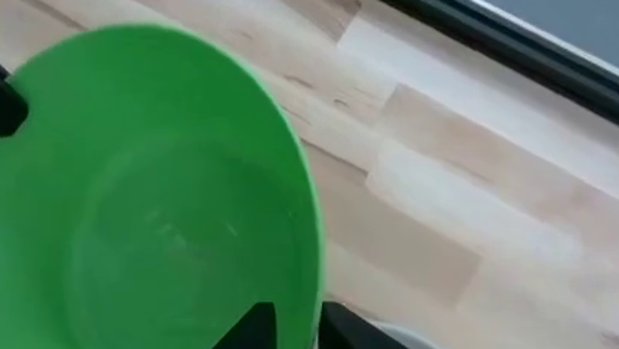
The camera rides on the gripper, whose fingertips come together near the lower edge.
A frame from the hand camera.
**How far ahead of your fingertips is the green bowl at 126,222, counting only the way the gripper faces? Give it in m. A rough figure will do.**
0.06 m

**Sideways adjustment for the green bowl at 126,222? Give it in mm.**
left: 56 mm

